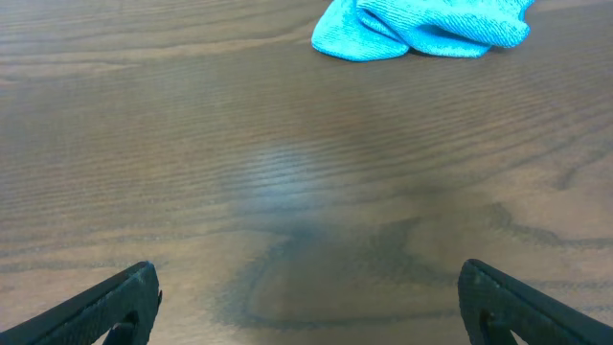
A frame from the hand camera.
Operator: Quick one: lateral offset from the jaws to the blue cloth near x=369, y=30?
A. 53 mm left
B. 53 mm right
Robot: B. 53 mm right
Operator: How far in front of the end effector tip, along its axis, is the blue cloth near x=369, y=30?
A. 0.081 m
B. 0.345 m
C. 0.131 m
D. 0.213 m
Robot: D. 0.213 m
